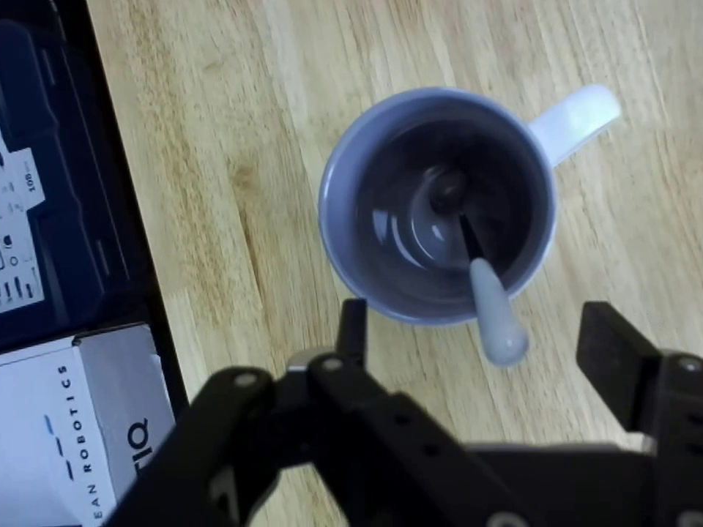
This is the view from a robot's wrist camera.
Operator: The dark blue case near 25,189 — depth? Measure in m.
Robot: 0.666 m
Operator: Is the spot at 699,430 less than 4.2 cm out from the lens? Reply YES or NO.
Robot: NO
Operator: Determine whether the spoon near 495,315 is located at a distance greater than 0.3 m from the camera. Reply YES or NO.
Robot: NO
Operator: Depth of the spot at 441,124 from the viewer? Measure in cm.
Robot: 20.8 cm
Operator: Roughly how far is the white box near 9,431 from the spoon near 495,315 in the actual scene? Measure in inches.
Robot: 24.4 in
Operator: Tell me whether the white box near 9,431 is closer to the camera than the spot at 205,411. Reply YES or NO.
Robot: NO
